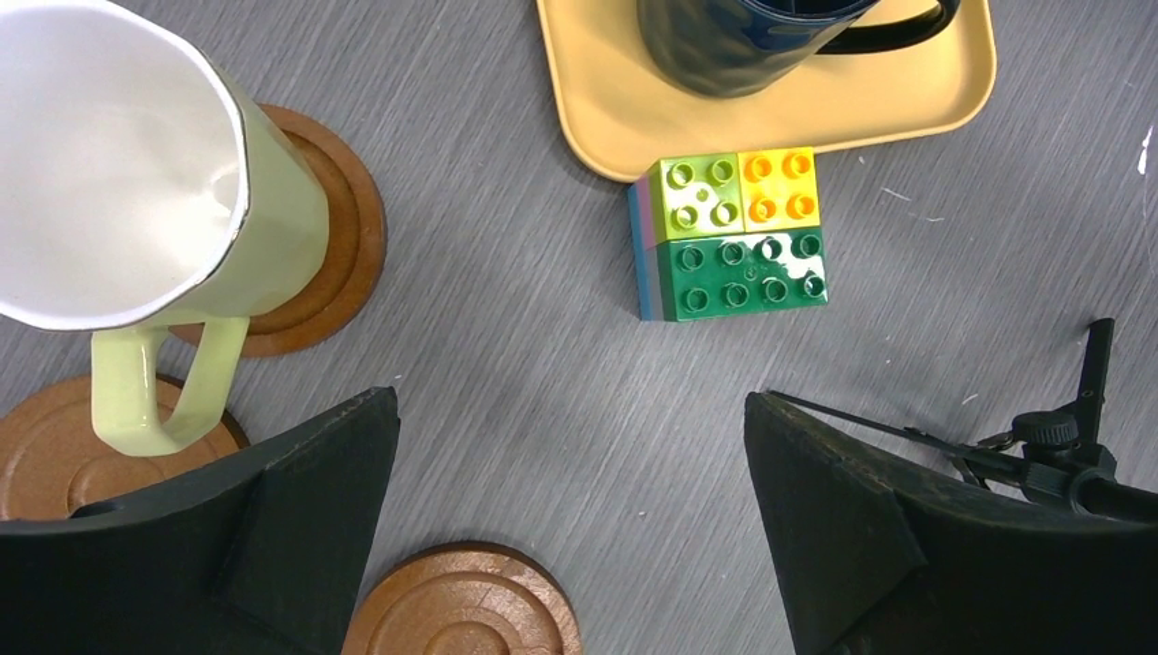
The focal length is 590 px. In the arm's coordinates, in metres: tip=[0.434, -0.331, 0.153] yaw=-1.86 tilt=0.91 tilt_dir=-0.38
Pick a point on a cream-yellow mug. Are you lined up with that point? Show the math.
Cream-yellow mug: pixel (167, 221)
Where the gripper would land if lowered vertically: (543, 379)
Error right in the image ≈ -0.152 m
Error up in the image ≈ 0.065 m
Image right, in the arm's axes = (cos(yaw), sin(yaw)) = (cos(-1.86), sin(-1.86)) = (-0.285, -0.958)
Image up, in the arm's axes = (-sin(yaw), cos(yaw)) = (0.958, -0.285)
Move = error right × image right + error up × image up = -0.152 × (-0.285, -0.958) + 0.065 × (0.958, -0.285) = (0.106, 0.127) m
Target = tip + move = (0.434, -0.331) + (0.106, 0.127) = (0.540, -0.204) m
Distance to move = √(0.106² + 0.127²) = 0.165 m
Lined up (within 0.02 m)? 0.165 ≥ 0.02, so no
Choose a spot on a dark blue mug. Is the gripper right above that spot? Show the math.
Dark blue mug: pixel (725, 44)
Where the gripper would land if lowered vertically: (543, 379)
Error right in the image ≈ 0.069 m
Error up in the image ≈ 0.134 m
Image right, in the arm's axes = (cos(yaw), sin(yaw)) = (cos(-1.86), sin(-1.86)) = (-0.285, -0.958)
Image up, in the arm's axes = (-sin(yaw), cos(yaw)) = (0.958, -0.285)
Move = error right × image right + error up × image up = 0.069 × (-0.285, -0.958) + 0.134 × (0.958, -0.285) = (0.109, -0.104) m
Target = tip + move = (0.434, -0.331) + (0.109, -0.104) = (0.543, -0.435) m
Distance to move = √(0.109² + (-0.104)²) = 0.151 m
Lined up (within 0.02 m)? 0.151 ≥ 0.02, so no
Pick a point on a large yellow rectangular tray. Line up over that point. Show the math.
Large yellow rectangular tray: pixel (854, 101)
Where the gripper would land if lowered vertically: (543, 379)
Error right in the image ≈ 0.155 m
Error up in the image ≈ 0.138 m
Image right, in the arm's axes = (cos(yaw), sin(yaw)) = (cos(-1.86), sin(-1.86)) = (-0.285, -0.958)
Image up, in the arm's axes = (-sin(yaw), cos(yaw)) = (0.958, -0.285)
Move = error right × image right + error up × image up = 0.155 × (-0.285, -0.958) + 0.138 × (0.958, -0.285) = (0.088, -0.188) m
Target = tip + move = (0.434, -0.331) + (0.088, -0.188) = (0.522, -0.519) m
Distance to move = √(0.088² + (-0.188)²) = 0.208 m
Lined up to begin with (within 0.02 m)? 0.208 ≥ 0.02, so no
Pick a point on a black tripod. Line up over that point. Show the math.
Black tripod: pixel (1063, 467)
Where the gripper would land if lowered vertically: (543, 379)
Error right in the image ≈ 0.210 m
Error up in the image ≈ -0.035 m
Image right, in the arm's axes = (cos(yaw), sin(yaw)) = (cos(-1.86), sin(-1.86)) = (-0.285, -0.958)
Image up, in the arm's axes = (-sin(yaw), cos(yaw)) = (0.958, -0.285)
Move = error right × image right + error up × image up = 0.210 × (-0.285, -0.958) + (-0.035) × (0.958, -0.285) = (-0.093, -0.191) m
Target = tip + move = (0.434, -0.331) + (-0.093, -0.191) = (0.341, -0.522) m
Distance to move = √((-0.093)² + (-0.191)²) = 0.212 m
Lined up to begin with (within 0.02 m)? 0.212 ≥ 0.02, so no
